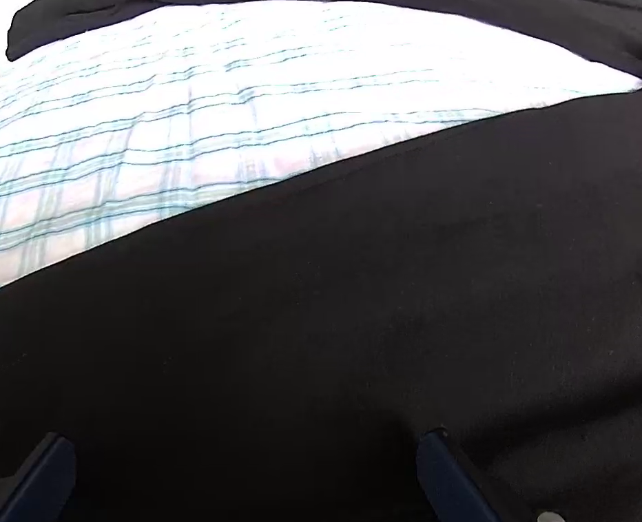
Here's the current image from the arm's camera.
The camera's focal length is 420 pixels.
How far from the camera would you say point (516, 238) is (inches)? roughly 5.8 in
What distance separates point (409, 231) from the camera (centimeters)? roughly 14.9 cm
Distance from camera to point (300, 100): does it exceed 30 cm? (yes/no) no
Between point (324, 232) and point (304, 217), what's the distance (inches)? roughly 0.4 in
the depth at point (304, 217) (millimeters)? roughly 153 mm
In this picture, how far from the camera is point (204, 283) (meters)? roughly 0.139 m
